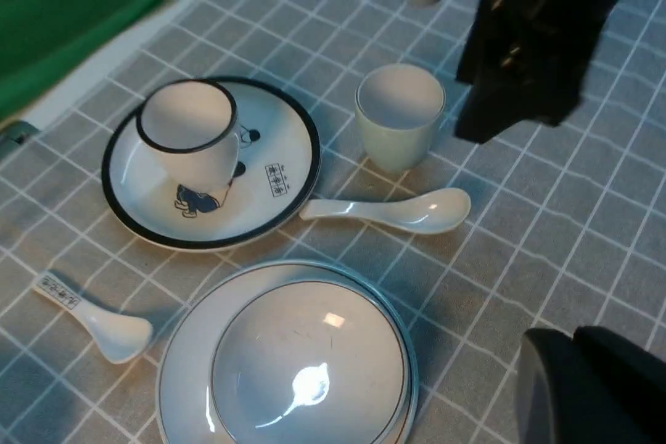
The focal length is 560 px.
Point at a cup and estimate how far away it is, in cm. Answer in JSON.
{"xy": [401, 96], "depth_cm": 47.9}
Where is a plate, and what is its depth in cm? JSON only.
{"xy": [189, 221], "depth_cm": 47.5}
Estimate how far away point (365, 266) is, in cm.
45.6
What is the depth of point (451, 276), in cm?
45.2
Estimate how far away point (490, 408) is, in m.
0.397
